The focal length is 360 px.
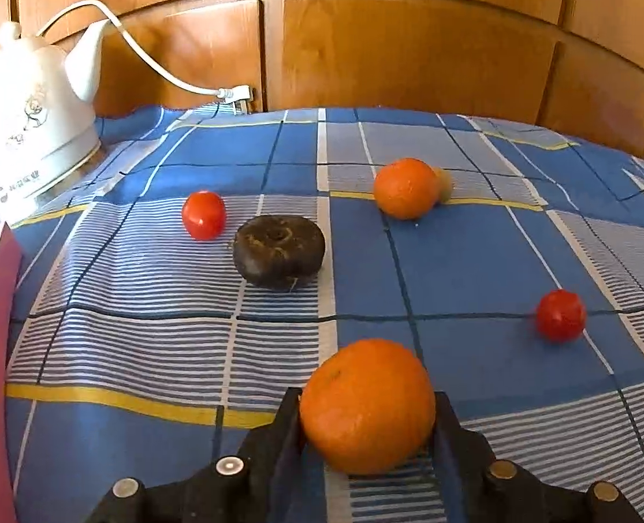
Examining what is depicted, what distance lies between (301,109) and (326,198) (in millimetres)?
214

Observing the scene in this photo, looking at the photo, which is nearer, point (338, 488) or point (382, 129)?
point (338, 488)

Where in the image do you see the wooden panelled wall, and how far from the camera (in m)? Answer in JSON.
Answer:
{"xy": [424, 21], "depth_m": 0.353}

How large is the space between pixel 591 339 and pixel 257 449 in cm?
16.5

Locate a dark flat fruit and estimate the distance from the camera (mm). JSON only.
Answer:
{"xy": [279, 251], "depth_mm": 150}

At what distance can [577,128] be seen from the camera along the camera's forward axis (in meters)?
0.429

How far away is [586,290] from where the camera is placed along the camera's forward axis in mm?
168

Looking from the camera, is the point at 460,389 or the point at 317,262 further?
the point at 317,262

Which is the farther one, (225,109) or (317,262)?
(225,109)

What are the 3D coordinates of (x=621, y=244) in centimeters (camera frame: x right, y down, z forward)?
(23.5, -2.3, 20.8)

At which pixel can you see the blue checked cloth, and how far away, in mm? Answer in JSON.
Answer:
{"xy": [540, 425], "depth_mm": 106}

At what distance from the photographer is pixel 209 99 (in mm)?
410

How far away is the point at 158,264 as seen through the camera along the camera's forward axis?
7.01 inches

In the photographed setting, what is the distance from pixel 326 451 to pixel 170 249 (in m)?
0.146

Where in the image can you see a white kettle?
(29, 119)

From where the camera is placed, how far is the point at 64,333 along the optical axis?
13.7cm

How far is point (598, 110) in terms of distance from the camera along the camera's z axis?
0.404 meters

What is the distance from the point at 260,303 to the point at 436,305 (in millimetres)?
82

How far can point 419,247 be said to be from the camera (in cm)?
19.3

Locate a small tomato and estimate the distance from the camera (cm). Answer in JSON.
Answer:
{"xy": [203, 214], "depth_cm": 18.5}

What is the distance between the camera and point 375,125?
1.134 feet

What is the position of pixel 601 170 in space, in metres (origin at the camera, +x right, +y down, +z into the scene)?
(0.314, -0.120, 0.307)

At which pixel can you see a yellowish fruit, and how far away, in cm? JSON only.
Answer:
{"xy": [445, 183], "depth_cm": 22.5}
